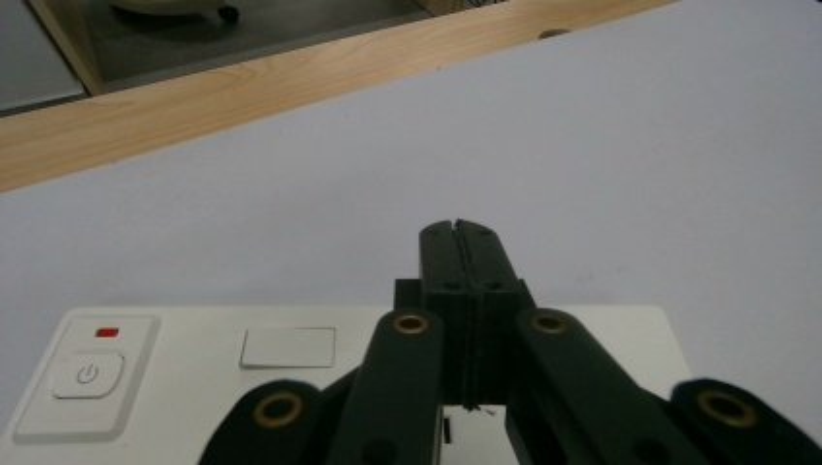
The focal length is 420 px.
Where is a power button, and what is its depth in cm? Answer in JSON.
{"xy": [86, 374], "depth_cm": 12.7}
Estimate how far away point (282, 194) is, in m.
0.212
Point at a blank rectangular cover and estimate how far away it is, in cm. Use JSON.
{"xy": [289, 347], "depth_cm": 13.8}
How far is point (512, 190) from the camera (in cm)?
22.3
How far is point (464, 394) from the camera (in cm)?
8.1
